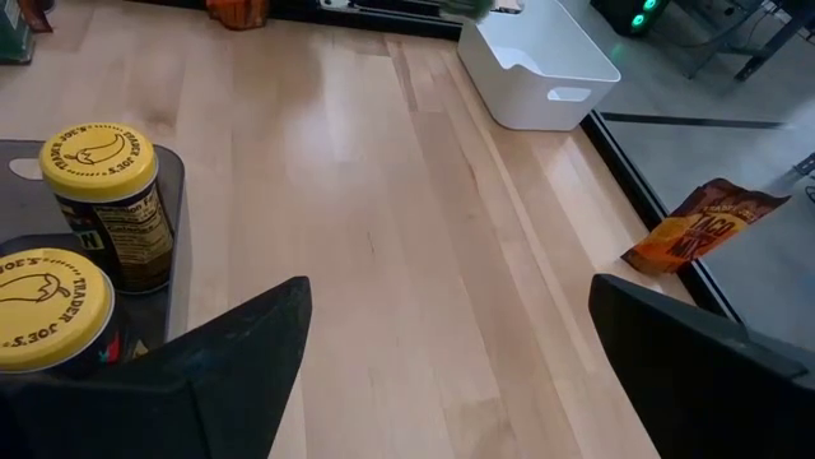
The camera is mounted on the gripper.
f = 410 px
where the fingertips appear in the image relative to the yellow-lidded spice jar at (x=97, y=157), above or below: below
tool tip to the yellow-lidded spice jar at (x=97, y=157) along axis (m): 0.106
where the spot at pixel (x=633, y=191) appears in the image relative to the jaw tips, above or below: above
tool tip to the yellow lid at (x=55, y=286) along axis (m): 0.049
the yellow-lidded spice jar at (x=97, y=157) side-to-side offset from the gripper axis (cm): 16.4 left
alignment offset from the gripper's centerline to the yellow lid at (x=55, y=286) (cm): 15.2 left, 2.4 down
